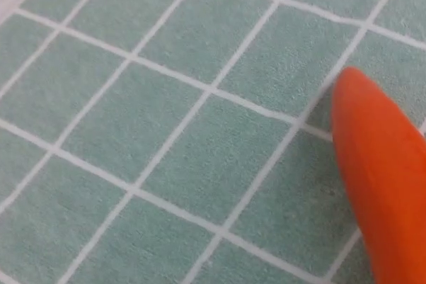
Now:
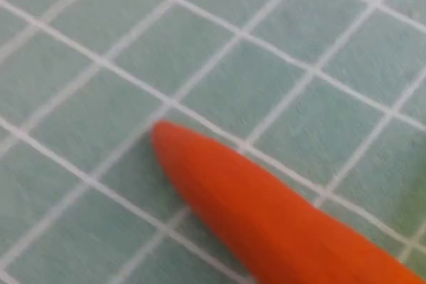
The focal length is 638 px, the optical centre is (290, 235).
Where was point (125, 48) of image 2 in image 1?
[154, 38]
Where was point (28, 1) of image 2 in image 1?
[47, 5]
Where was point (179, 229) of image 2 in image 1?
[237, 232]
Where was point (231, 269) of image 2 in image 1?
[302, 270]
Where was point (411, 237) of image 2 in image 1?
out of view
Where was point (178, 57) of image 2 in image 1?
[212, 37]
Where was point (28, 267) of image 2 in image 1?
out of view
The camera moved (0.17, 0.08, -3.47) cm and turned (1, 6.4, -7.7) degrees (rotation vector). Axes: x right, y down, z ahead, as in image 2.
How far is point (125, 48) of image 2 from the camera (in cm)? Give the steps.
Same point in image 1: (154, 38)
Lens distortion: small
Corrected for the turn = (154, 38) rotated by (-1, -6.4, 7.7) degrees = (107, 23)
Parallax in y = 23 - 48 = -25 px
Pixels from centre = 23 - 235 = -212 px
Depth = (focal length * move down - pixels from centre * move ahead) / parallax = (638 * 0.08 - (-212) * (-3.47)) / (-25) = (51.04 - 735.64) / (-25) = -684.6 / (-25) = 27.4 cm
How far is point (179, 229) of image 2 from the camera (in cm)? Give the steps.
Same point in image 1: (237, 232)
Lens distortion: small
Corrected for the turn = (237, 232) rotated by (-1, -6.4, 7.7) degrees = (165, 231)
Parallax in x = 165 - 179 = -14 px
Pixels from centre = 165 - 290 = -125 px
Depth = (focal length * move right - pixels from centre * move ahead) / parallax = (638 * 0.17 - (-125) * (-3.47)) / (-14) = (108.46 - 433.75) / (-14) = -325.29 / (-14) = 23.2 cm
